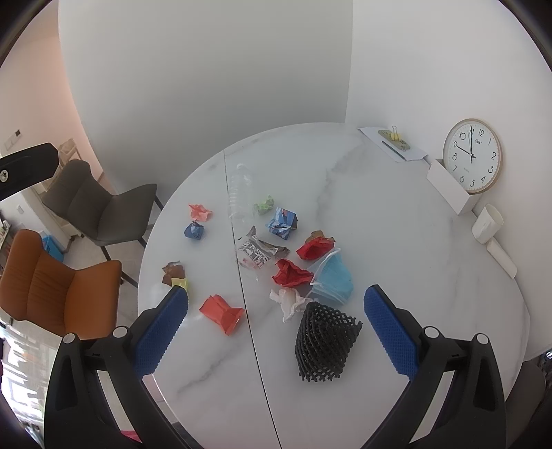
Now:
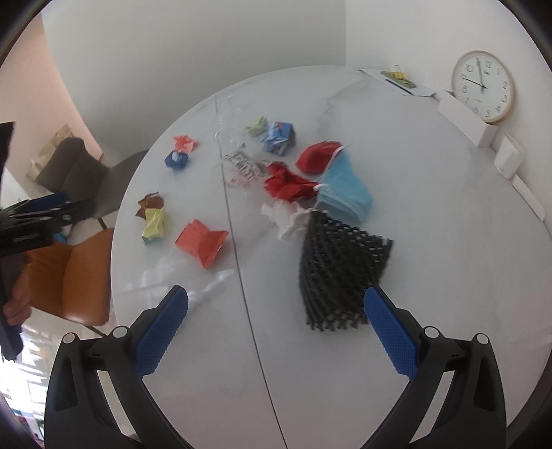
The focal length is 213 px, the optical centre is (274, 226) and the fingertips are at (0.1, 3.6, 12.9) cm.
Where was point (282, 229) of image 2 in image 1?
[285, 315]
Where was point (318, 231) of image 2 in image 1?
[311, 314]
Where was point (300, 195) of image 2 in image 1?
[299, 284]
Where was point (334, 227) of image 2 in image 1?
[322, 310]
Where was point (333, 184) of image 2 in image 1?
[324, 281]
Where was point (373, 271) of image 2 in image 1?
[348, 341]
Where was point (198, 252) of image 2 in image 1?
[221, 322]
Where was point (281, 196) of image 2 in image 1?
[285, 286]
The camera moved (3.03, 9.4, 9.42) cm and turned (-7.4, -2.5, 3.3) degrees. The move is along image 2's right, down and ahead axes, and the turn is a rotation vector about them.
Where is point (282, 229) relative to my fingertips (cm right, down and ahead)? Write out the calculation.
In image 1: (285, 315)
Lens distortion: too large to triangulate
Depth by eye: about 24.1 cm
Right of the camera = (x - centre x) * depth / focal length = (282 - 274) * 24.1 / 213 = 0.9 cm
Down from the camera = (y - centre y) * depth / focal length = (229 - 226) * 24.1 / 213 = 0.3 cm
Offset = (right, down, depth) - fingertips = (0.9, 0.3, 24.1) - (0.1, 3.6, 12.9) = (0.8, -3.3, 11.2) cm
Between the fingers? no
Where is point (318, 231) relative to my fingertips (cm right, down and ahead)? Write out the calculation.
In image 1: (311, 314)
Lens distortion: too large to triangulate
Depth by eye: about 22.0 cm
Right of the camera = (x - centre x) * depth / focal length = (318 - 274) * 22.0 / 213 = 4.5 cm
Down from the camera = (y - centre y) * depth / focal length = (231 - 226) * 22.0 / 213 = 0.5 cm
Offset = (right, down, depth) - fingertips = (4.5, 0.5, 22.0) - (0.1, 3.6, 12.9) = (4.4, -3.1, 9.1) cm
Between the fingers? no
